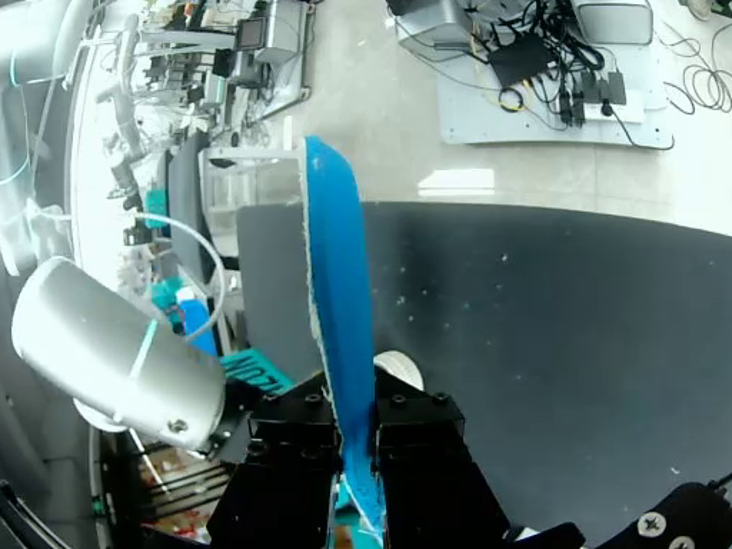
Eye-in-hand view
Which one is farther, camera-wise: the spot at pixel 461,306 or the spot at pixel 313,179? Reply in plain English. The more distant is the spot at pixel 461,306.
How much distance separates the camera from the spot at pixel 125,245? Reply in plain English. Somewhere near 4.13 m.
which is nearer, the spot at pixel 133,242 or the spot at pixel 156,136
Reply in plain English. It's the spot at pixel 156,136.
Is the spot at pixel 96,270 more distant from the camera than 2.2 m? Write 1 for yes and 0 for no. 1
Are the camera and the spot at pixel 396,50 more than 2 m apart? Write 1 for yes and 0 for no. 0
